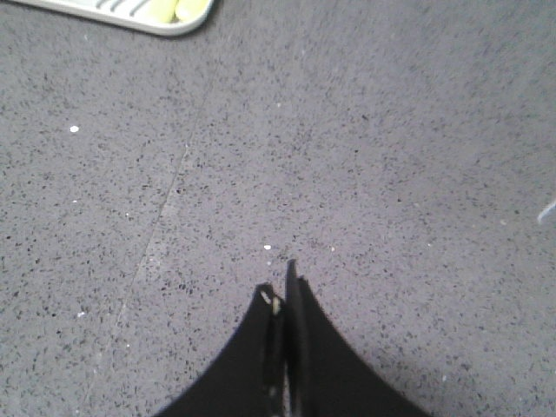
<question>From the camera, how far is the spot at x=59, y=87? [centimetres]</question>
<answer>~32.0 cm.</answer>
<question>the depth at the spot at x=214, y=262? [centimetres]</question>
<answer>~26.4 cm.</answer>
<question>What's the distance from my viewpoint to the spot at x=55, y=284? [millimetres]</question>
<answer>~249 mm.</answer>
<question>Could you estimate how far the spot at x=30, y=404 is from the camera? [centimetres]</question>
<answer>~21.7 cm.</answer>
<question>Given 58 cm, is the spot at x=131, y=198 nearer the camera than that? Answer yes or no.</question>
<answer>Yes.</answer>
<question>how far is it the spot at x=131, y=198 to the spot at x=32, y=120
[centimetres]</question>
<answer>~9.7 cm.</answer>
